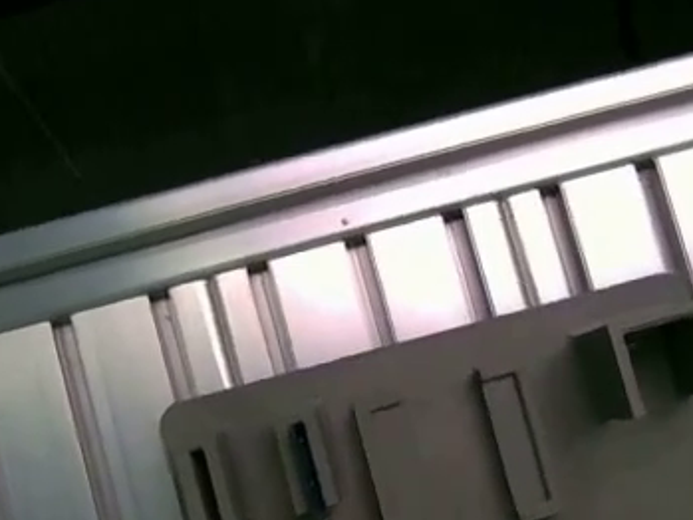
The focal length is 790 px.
### What's the range from the camera to pixel x=100, y=163 (inches)? Digits only.
43.4

### Which is farther from the spot the photo was taken from, pixel x=618, y=322 or pixel x=98, y=247?
pixel x=98, y=247

### In this image, which is closer: pixel x=147, y=100 or pixel x=141, y=211?
pixel x=141, y=211

